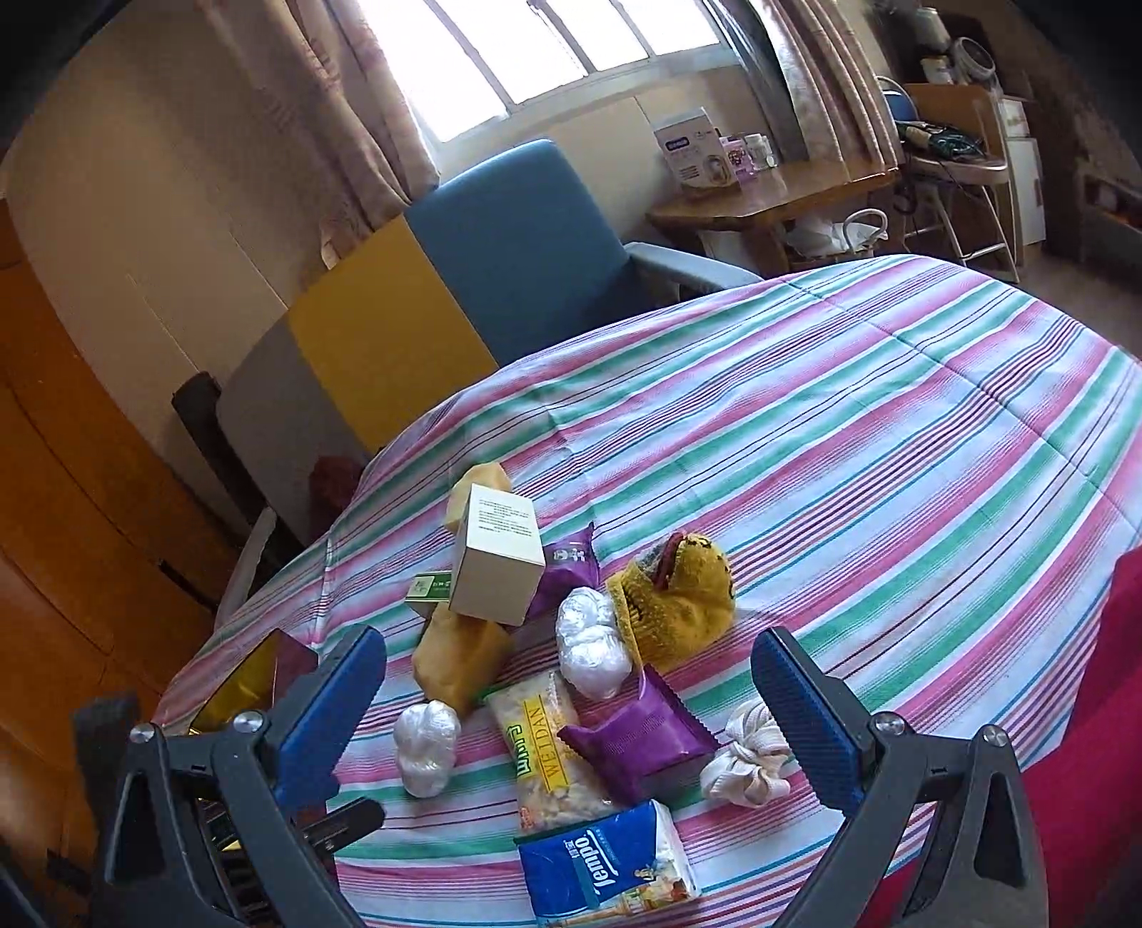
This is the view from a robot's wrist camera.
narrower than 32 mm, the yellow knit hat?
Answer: no
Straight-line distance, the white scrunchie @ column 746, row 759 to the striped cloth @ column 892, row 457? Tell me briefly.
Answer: Around 218 mm, point to point.
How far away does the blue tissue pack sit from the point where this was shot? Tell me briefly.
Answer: The camera is 137 mm from the blue tissue pack.
